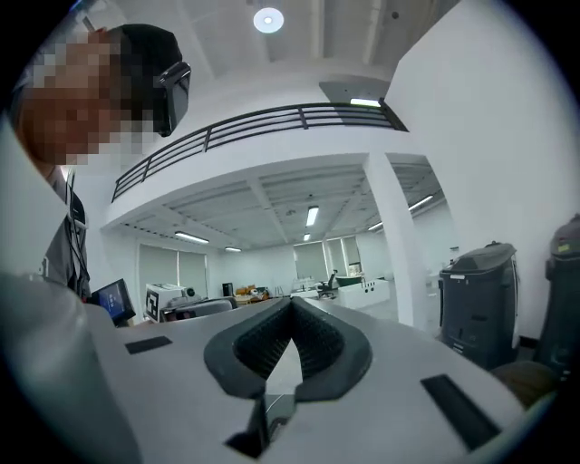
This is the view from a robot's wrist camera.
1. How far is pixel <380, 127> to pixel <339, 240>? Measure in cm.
~568.5cm.
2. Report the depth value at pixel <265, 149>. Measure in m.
~1.362m.
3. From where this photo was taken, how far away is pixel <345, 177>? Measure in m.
~2.181m.
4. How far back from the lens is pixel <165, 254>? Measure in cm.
~421.7cm.
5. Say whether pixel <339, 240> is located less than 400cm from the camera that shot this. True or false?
False.
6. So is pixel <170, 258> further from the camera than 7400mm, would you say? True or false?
False.
